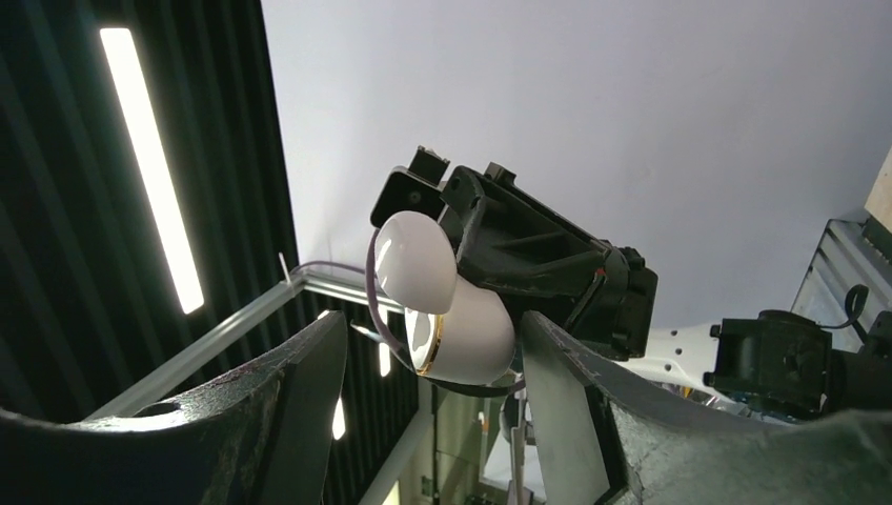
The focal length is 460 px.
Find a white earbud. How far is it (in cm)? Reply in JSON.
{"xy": [417, 268], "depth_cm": 12.0}
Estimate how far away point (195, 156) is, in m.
1.99
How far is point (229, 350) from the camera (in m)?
2.44
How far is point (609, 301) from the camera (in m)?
0.31
